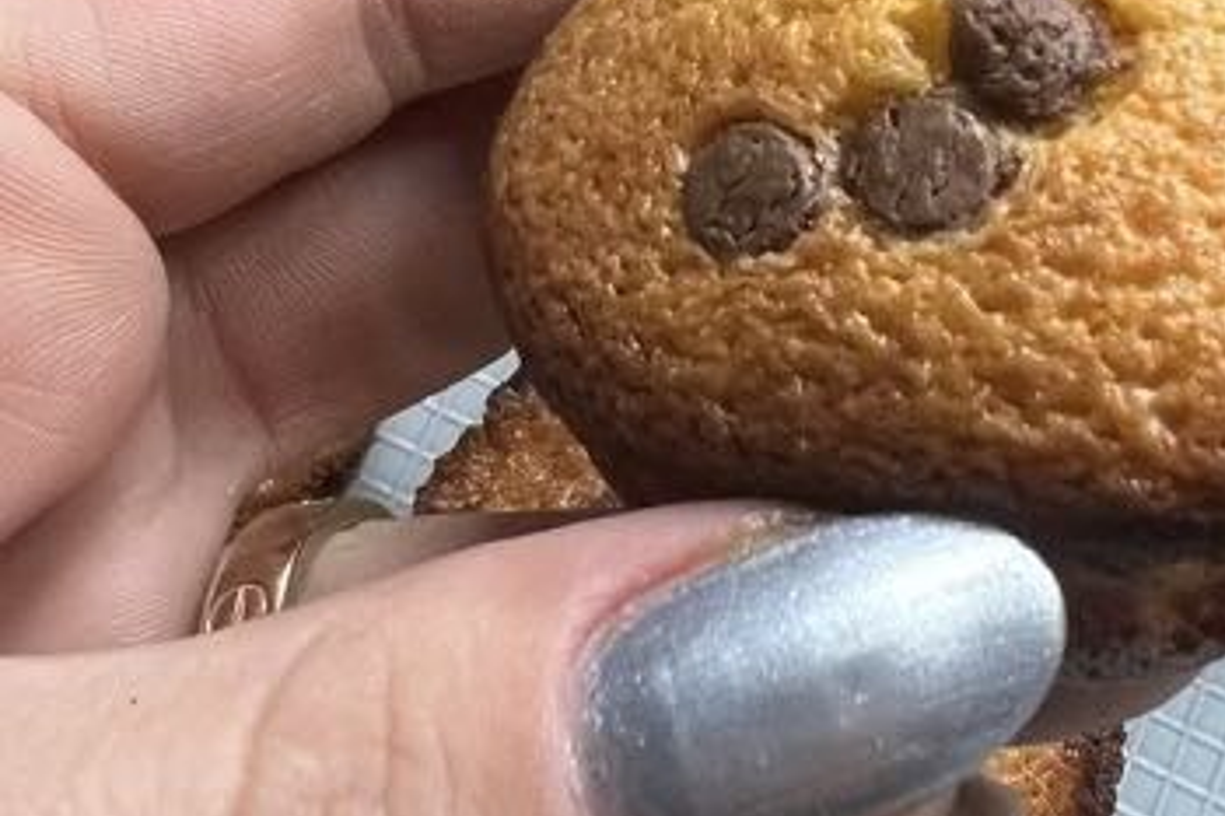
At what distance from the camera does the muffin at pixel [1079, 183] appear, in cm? 20 centimeters.
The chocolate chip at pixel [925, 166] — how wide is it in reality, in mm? 10 millimeters.
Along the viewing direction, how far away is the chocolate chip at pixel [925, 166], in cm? 20 centimeters.
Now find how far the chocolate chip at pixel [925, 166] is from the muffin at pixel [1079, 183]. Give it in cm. 1 centimeter.
